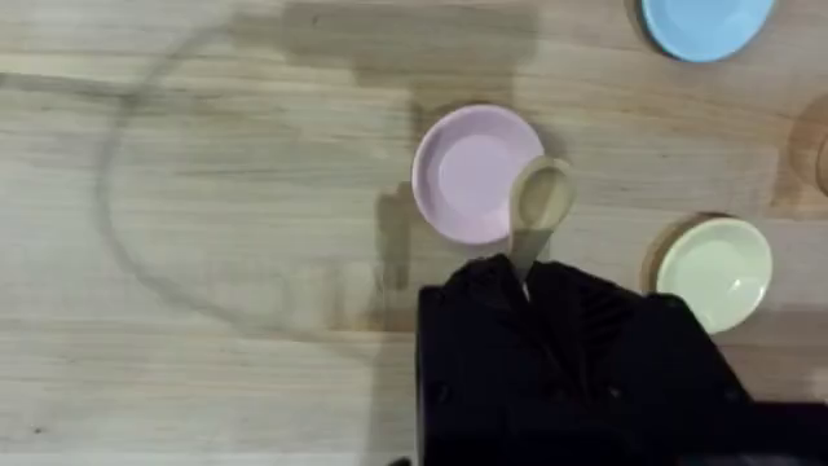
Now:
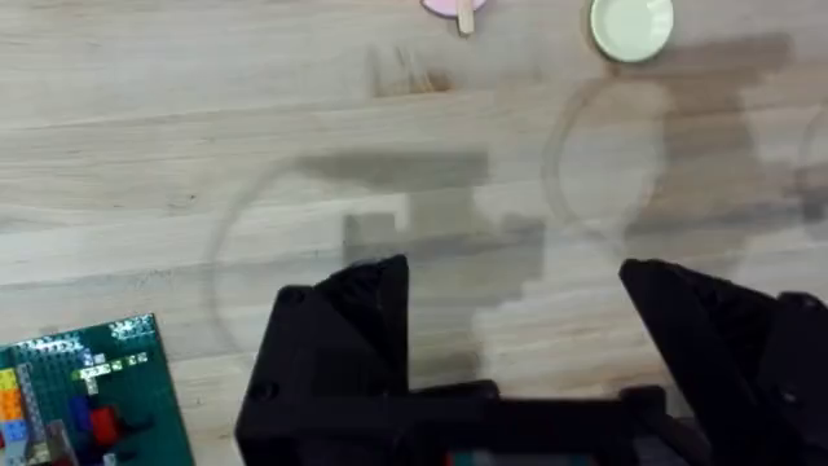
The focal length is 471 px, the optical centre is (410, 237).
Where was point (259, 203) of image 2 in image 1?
[138, 447]
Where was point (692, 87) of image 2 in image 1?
[757, 367]
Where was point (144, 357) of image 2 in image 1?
out of view
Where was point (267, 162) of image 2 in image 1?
[155, 397]
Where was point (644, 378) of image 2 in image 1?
out of view
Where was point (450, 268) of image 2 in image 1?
out of view
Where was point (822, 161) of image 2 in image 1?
out of view
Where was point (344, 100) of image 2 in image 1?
[283, 329]
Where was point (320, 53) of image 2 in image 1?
[255, 262]
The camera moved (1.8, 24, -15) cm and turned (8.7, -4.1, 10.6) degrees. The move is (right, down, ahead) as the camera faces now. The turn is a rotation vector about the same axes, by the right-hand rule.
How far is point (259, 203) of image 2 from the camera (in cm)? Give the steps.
Match in image 1: (138, 447)
Lens distortion: small
Without the rotation = (138, 447) rotated by (-8.7, 4.1, -10.6) degrees = (210, 577)
Disparity in y = 577 - 203 = 374 px
Pixels from centre = 577 - 237 = 340 px
Depth = (focal length * move down - pixels from centre * move ahead) / disparity = (471 * 24 - 340 * (-15)) / 374 = (11304 - (-5100)) / 374 = 16404 / 374 = 43.9 cm
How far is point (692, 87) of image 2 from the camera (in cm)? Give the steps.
Match in image 1: (757, 367)
Lens distortion: small
Without the rotation = (757, 367) rotated by (-8.7, 4.1, -10.6) degrees = (858, 380)
Disparity in y = 380 - 87 = 293 px
Pixels from centre = 380 - 237 = 143 px
Depth = (focal length * move down - pixels from centre * move ahead) / disparity = (471 * 24 - 143 * (-15)) / 293 = (11304 - (-2145)) / 293 = 13449 / 293 = 45.9 cm
